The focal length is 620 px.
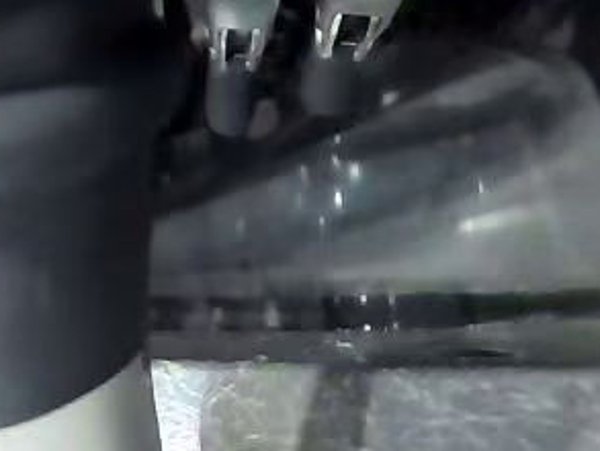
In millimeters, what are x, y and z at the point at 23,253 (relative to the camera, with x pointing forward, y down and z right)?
(44, 2, -21)

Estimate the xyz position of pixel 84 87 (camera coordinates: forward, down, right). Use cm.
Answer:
(4.3, -1.0, -1.5)

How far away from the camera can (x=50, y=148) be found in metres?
0.042

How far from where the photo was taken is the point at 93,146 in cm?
4.5

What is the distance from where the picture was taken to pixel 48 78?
1.62 inches

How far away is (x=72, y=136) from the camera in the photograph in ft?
0.140

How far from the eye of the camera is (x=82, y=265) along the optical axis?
4.8 cm

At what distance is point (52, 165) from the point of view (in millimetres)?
42

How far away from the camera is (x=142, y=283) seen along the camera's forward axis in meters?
0.058

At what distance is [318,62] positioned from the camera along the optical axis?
0.470 feet

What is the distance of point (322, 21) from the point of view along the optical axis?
0.422 feet
